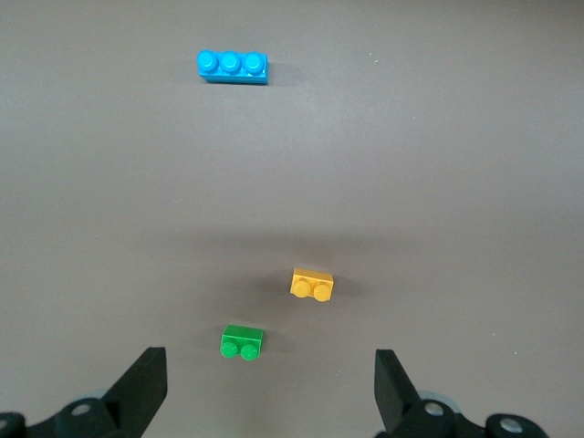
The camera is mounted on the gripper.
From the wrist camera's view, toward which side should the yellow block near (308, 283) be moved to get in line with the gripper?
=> left
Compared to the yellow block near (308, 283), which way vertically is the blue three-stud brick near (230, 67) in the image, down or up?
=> up
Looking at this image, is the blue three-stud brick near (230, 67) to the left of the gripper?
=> yes
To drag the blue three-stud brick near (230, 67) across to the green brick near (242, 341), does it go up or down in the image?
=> down
